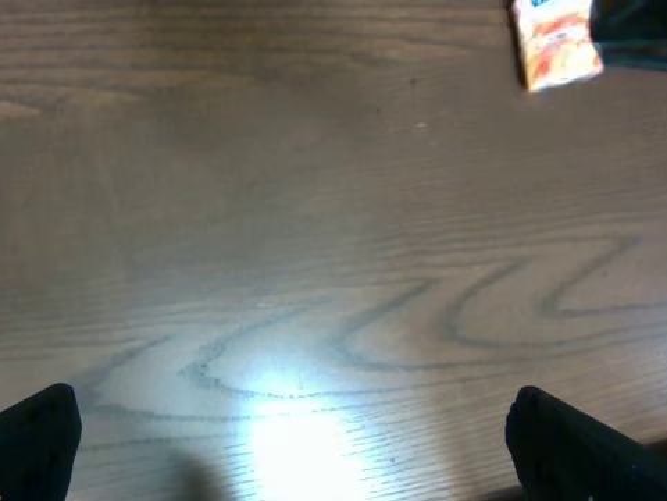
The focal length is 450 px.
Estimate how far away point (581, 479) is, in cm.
7.3
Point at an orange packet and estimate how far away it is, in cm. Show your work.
Position in the image: (560, 56)
Endpoints: (522, 46), (589, 36)
Size in pixels = sqrt((589 - 522)^2 + (46 - 36)^2) = 68 px
Physical size: about 5.7 cm
Depth = focal length * physical size / size in pixels = 450 * 5.7 / 68 = 37.7 cm
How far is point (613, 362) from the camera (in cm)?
40.0
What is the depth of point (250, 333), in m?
0.357
